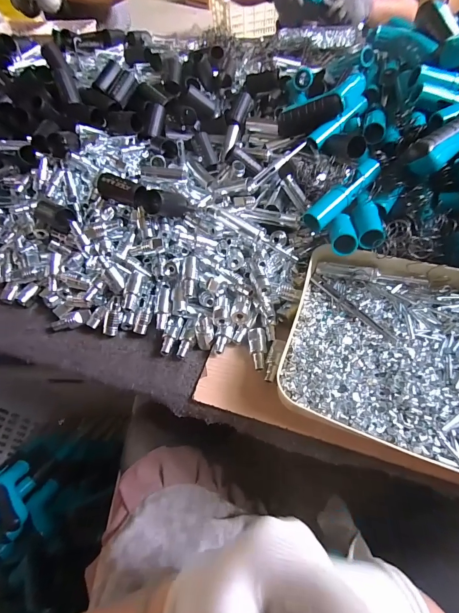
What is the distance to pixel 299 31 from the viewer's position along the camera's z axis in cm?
93.3

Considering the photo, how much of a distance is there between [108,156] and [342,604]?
0.60 metres

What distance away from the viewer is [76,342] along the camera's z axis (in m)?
0.42

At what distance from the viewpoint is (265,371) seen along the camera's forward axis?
36.4cm

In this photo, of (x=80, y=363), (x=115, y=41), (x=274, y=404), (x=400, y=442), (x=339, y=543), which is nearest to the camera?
(x=400, y=442)

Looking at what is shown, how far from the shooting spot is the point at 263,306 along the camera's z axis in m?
0.39

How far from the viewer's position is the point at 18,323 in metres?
0.45

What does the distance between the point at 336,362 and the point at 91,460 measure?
70.3cm

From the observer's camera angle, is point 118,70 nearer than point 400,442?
No

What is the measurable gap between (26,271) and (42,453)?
549 mm

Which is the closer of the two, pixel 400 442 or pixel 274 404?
pixel 400 442

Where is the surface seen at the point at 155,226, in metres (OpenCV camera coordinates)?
(-0.101, -0.109, 0.432)

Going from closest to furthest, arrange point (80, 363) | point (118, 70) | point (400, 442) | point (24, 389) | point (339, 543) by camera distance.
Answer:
point (400, 442) → point (80, 363) → point (339, 543) → point (118, 70) → point (24, 389)

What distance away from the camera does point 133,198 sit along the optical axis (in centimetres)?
43.8

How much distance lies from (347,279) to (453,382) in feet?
0.55

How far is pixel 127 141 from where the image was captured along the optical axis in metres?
0.57

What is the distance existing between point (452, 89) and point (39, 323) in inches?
26.58

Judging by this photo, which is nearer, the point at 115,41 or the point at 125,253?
the point at 125,253

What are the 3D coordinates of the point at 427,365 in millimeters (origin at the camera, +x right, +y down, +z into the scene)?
(202, 60, 320)

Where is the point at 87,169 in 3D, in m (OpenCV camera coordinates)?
(-0.231, -0.222, 0.513)

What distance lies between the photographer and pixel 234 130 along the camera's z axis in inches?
22.48

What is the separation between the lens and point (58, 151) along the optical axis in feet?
1.68

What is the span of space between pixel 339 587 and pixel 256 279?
294mm
